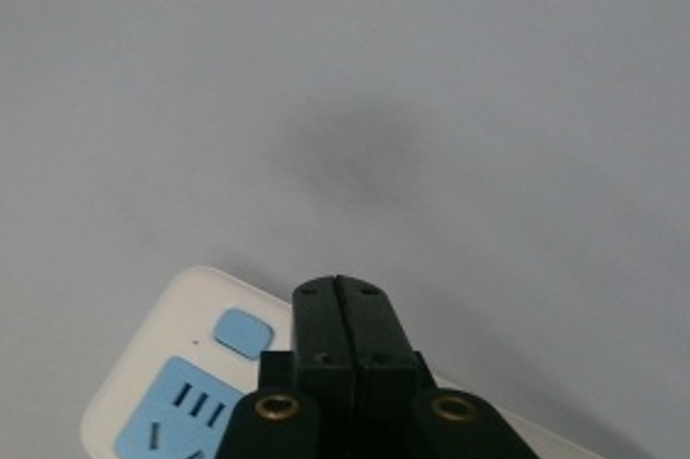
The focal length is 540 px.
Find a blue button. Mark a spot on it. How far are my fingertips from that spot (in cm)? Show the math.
Where the fingertips would meet: pixel (321, 310), depth ≈ 11.2 cm
Blue button: pixel (241, 330), depth ≈ 16.6 cm
Forward = object depth - fingertip depth = 16.6 - 11.2 = 5.4 cm
Right of the fingertips ≈ -2.0 cm
Down from the fingertips ≈ 0.9 cm
Total distance = sqrt(forward^2 + right^2 + down^2) = sqrt(5.4^2 + (-2.0)^2 + 0.9^2) = 5.8 cm
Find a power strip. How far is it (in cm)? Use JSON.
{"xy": [182, 374], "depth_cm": 16.5}
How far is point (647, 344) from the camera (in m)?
0.170
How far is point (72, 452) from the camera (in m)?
0.192
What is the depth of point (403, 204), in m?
0.206
